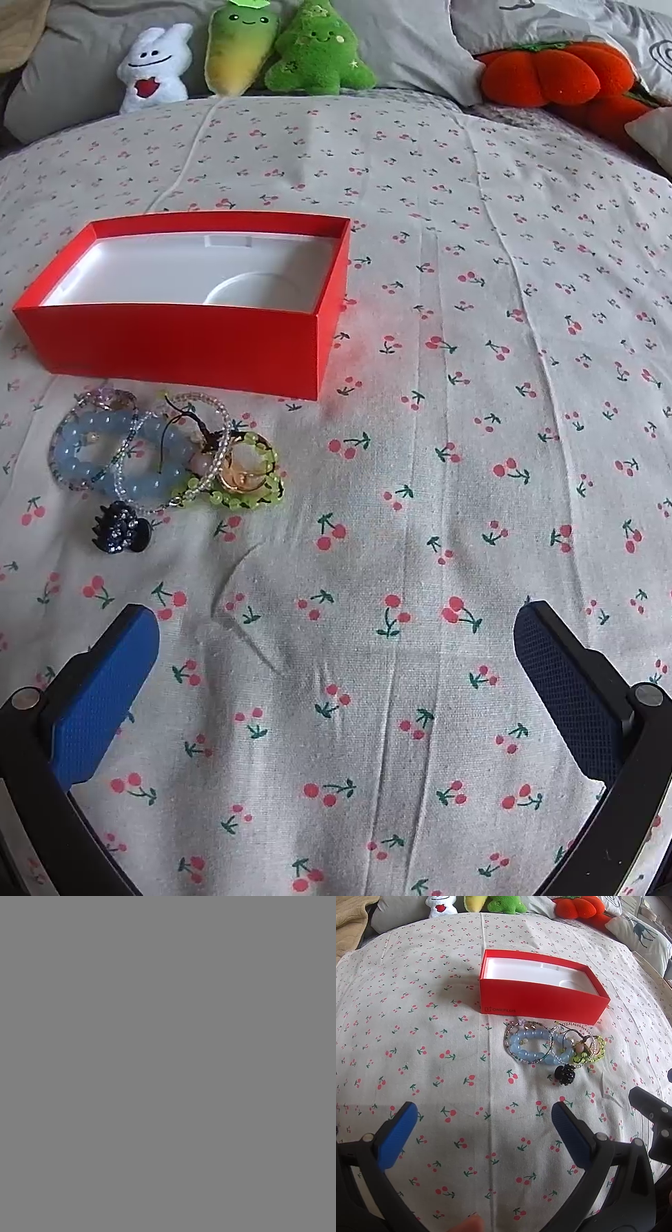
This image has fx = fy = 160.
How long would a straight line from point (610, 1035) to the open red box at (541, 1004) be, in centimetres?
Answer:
Roughly 12.5cm.
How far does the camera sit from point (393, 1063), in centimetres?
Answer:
Estimated at 15.9cm.
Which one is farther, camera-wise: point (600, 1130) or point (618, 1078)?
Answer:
Point (618, 1078) sits farther back.
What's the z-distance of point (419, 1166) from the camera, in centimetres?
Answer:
Maybe 11.3cm.
